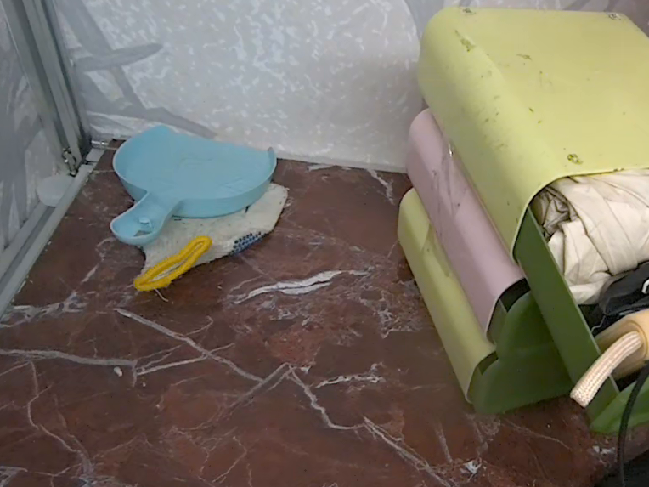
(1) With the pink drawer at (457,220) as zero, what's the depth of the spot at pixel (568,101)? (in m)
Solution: -0.062 m
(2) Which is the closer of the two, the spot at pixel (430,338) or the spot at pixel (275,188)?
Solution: the spot at pixel (430,338)
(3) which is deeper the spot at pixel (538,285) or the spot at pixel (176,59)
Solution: the spot at pixel (176,59)
